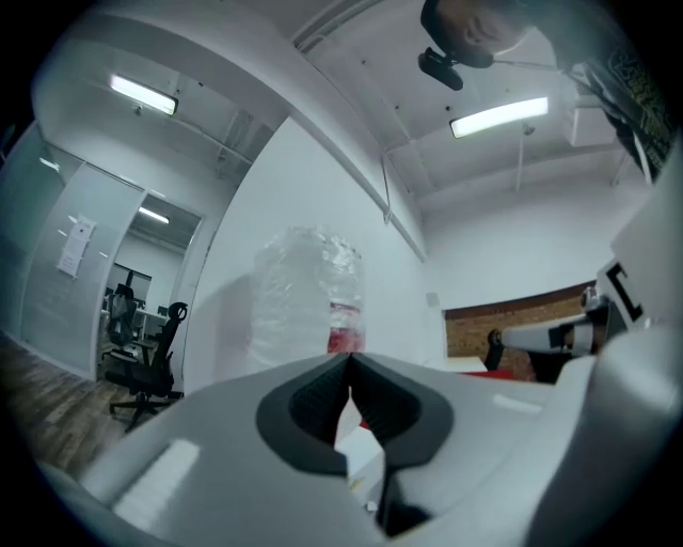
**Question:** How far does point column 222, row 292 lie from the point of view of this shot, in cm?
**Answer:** About 35.4 cm from the camera.

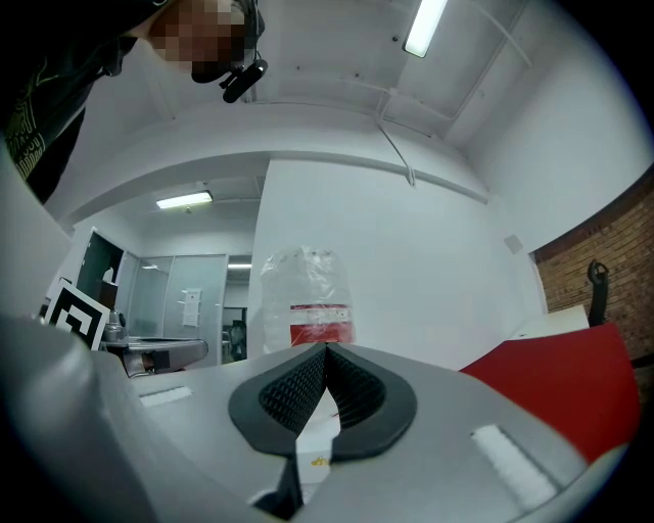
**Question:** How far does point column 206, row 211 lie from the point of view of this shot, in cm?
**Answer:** About 262.3 cm from the camera.

